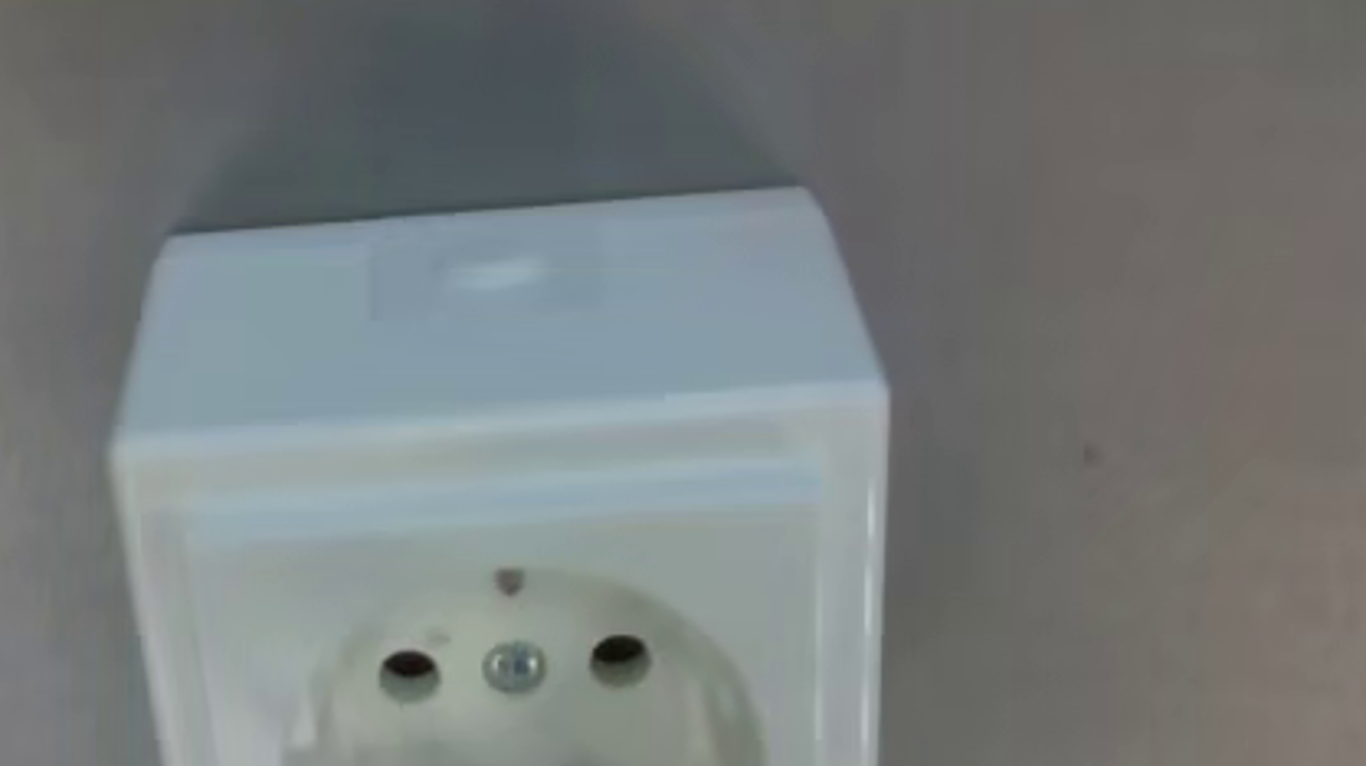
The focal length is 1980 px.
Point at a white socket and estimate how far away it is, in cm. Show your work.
Pixel: (489, 443)
Edges: (142, 634), (874, 589)
Size in pixels = √((874 - 142)² + (634 - 589)²) = 733 px
Actual size ≈ 5.8 cm
Depth = focal length · actual size / size in pixels = 1980 · 5.8 / 733 = 15.7 cm
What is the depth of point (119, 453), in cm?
15.4
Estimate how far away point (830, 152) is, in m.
0.19
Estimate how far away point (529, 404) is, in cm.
15.4
